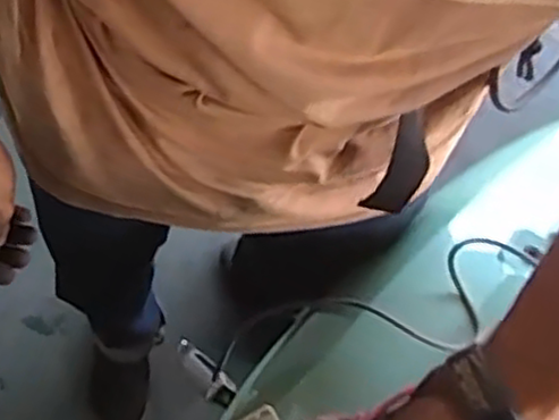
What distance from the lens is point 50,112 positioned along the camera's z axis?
18.28 inches

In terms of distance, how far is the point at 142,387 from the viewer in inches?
48.62

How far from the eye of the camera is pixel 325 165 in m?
0.458

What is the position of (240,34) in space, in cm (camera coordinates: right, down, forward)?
(-1.8, -7.2, 31.1)

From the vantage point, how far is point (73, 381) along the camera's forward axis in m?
1.248

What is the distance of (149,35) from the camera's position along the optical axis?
342 mm

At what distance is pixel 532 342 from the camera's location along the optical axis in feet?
1.438

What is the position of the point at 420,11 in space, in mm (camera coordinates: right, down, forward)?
(50, -76, 309)

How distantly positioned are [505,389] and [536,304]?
4.8 cm

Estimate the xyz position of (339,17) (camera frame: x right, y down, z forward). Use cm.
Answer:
(2.0, -7.6, 30.9)

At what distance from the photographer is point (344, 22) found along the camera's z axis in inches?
12.31

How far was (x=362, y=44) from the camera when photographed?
32.6 centimetres

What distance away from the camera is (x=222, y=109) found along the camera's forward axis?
38.4cm
